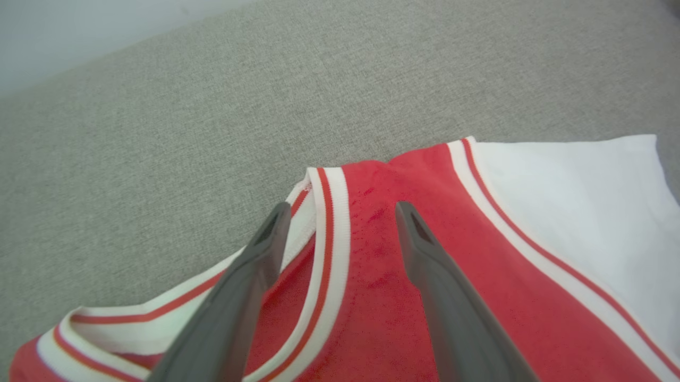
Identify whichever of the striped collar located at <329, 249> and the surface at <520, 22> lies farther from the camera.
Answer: surface at <520, 22>
